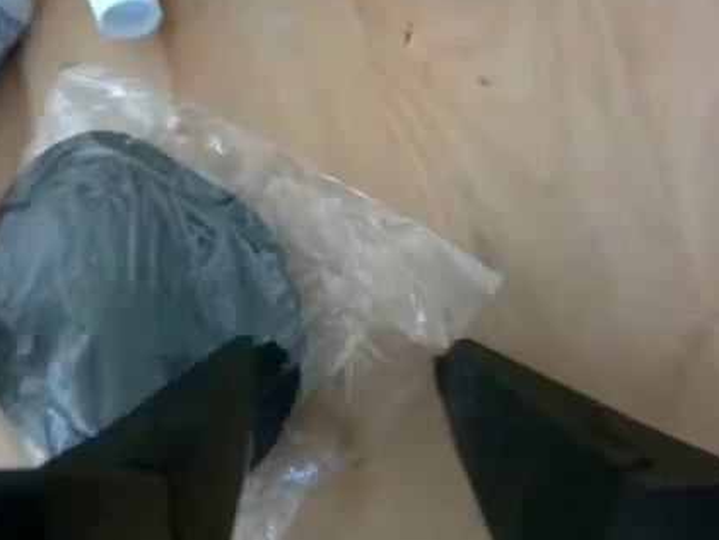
Prompt: Depth reading at the surface at (x=673, y=364)? A rough figure will do.
Response: about 0.10 metres

Prompt: Estimate the camera's range to the wrapped grey disc located at (x=128, y=301). A rough figure will do.
Response: about 0.10 metres

Prompt: depth from camera for the surface at (x=555, y=98)
A rough figure will do.
Response: about 0.11 metres

Prompt: how far is it the wrapped grey disc located at (x=128, y=301) to the surface at (x=555, y=98)
A rough figure will do.
Response: about 0.09 metres

Prompt: Tell me the distance from the viewpoint to the surface at (x=692, y=364). A rough figure will do.
Response: about 0.10 metres

Prompt: What depth does the camera see the surface at (x=368, y=305) at? A rough figure will do.
Response: about 0.11 metres

Prompt: Compute the depth of the surface at (x=91, y=301) in camera coordinates. A rough figure will do.
Response: about 0.10 metres

Prompt: At what distance from the camera does the surface at (x=157, y=316) appear? A rough figure will do.
Response: about 0.10 metres

